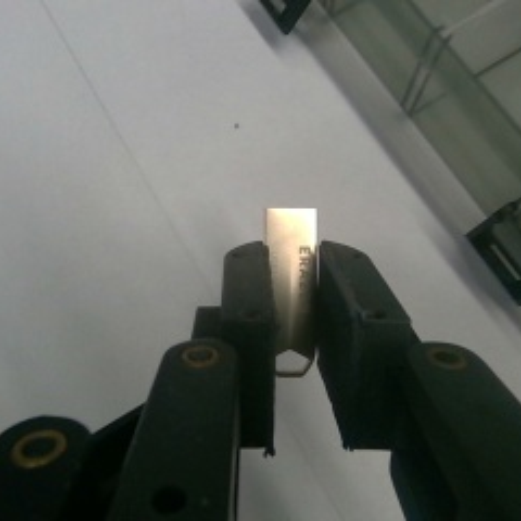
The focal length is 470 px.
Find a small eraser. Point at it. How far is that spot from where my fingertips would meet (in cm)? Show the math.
Where the fingertips would meet: pixel (286, 287), depth ≈ 11.2 cm
Small eraser: pixel (291, 261), depth ≈ 10.4 cm
Forward = object depth - fingertip depth = 10.4 - 11.2 = -0.8 cm
Right of the fingertips ≈ 0.1 cm
Down from the fingertips ≈ -0.6 cm
Distance = √(forward² + right² + down²) = √((-0.8)² + 0.1² + (-0.6)²) = 1.0 cm
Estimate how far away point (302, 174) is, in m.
0.16
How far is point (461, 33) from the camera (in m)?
0.13
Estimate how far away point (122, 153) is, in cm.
16.9
